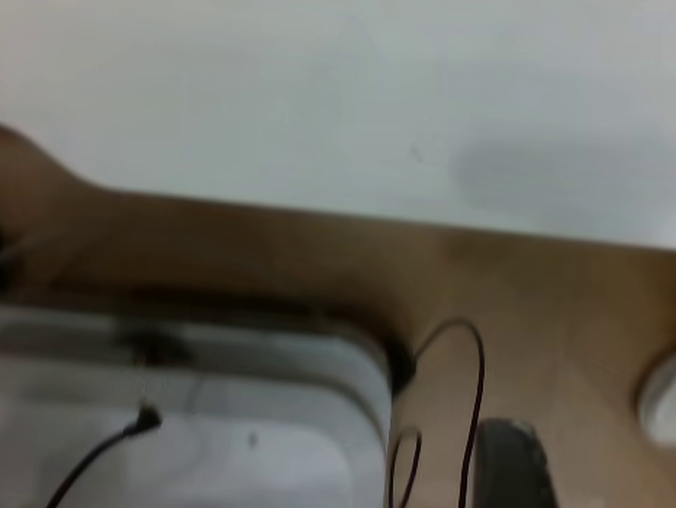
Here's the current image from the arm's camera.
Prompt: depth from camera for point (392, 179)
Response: 41.8 cm

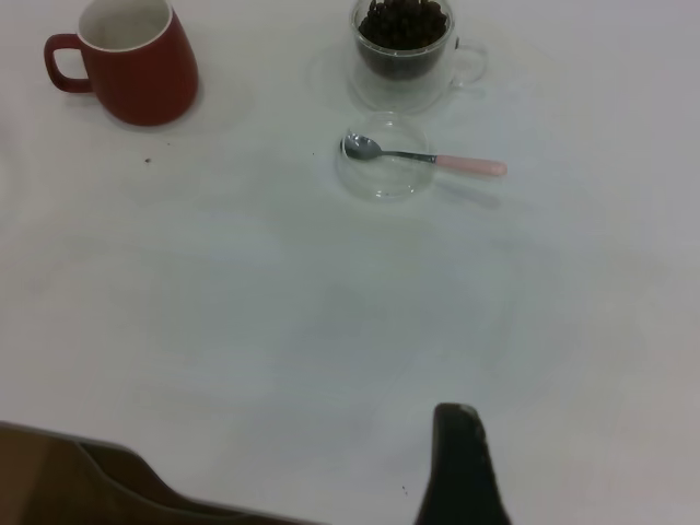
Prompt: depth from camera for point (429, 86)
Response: 62.2 cm

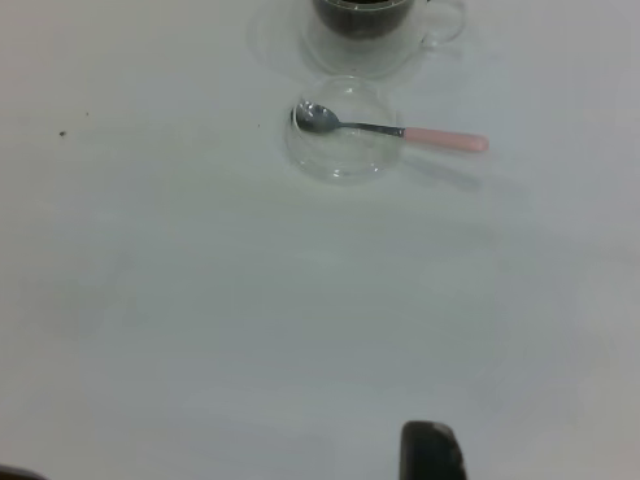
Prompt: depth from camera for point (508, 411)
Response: 48.8 cm

